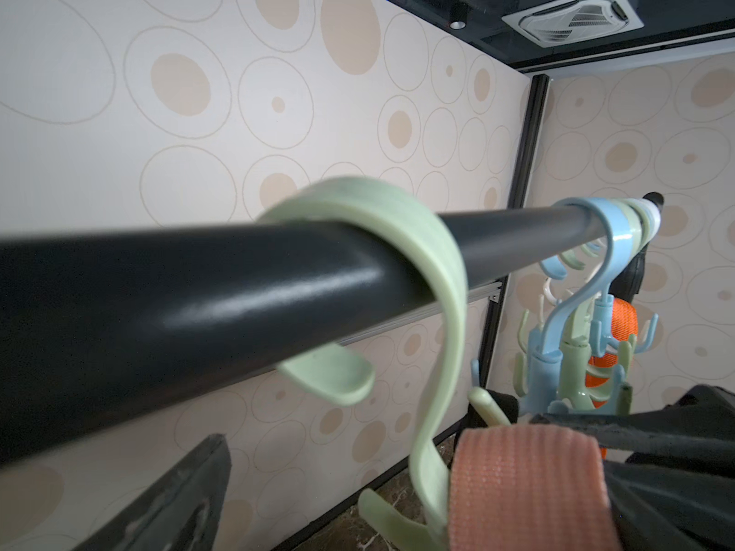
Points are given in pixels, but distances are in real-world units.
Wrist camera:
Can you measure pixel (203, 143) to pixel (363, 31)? approx 0.286 m
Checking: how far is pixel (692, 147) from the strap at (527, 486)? The distance is about 0.805 m.
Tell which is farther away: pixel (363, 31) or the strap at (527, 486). Pixel (363, 31) is deeper.
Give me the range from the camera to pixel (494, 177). That's 0.769 m.
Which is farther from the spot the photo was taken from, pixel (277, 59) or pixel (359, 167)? Pixel (359, 167).
